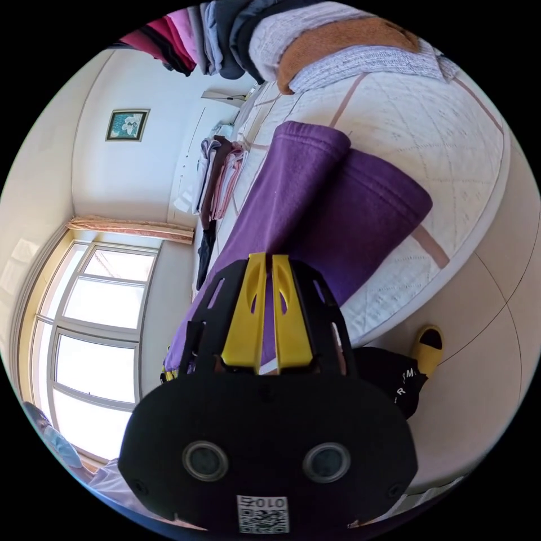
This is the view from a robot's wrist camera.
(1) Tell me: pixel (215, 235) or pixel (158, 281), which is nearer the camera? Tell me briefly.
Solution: Pixel (215, 235) is nearer the lens.
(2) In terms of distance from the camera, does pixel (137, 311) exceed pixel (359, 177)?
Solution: yes
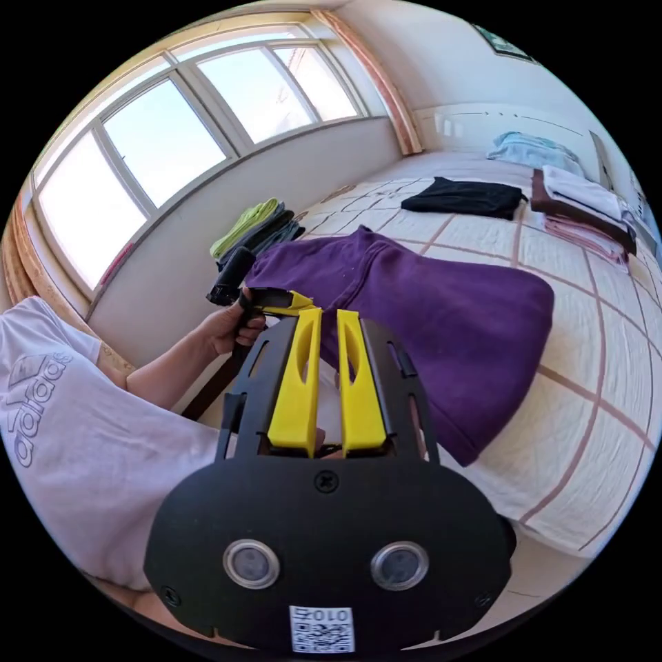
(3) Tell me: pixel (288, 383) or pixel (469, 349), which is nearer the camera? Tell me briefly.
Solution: Pixel (288, 383) is nearer the lens.
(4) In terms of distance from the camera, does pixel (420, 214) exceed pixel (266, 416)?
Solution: yes
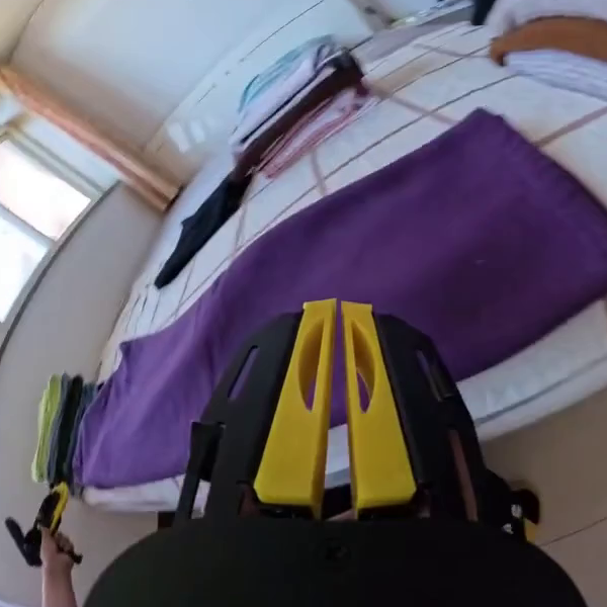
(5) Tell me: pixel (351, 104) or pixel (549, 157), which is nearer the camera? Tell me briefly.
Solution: Pixel (549, 157) is nearer the lens.
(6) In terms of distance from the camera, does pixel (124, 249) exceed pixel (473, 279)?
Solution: yes
